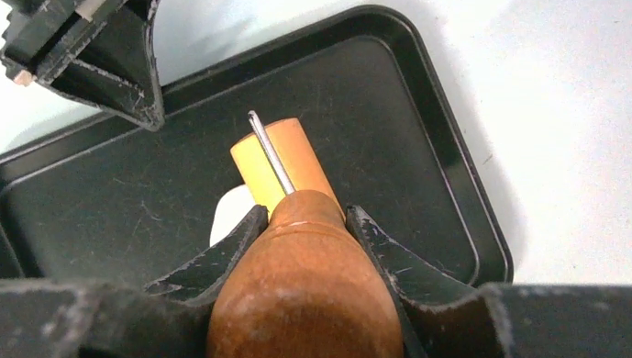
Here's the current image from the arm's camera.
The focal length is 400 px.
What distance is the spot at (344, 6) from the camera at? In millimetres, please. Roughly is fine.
293 mm.

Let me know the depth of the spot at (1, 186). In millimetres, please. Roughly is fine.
272 mm.

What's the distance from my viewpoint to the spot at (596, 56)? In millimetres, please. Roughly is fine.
312 mm.

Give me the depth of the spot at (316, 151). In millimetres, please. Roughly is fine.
295 mm.

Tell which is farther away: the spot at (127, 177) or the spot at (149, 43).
The spot at (127, 177).

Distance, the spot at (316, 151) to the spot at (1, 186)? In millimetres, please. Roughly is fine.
226 mm.

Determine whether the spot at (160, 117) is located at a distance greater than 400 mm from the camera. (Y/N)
N.

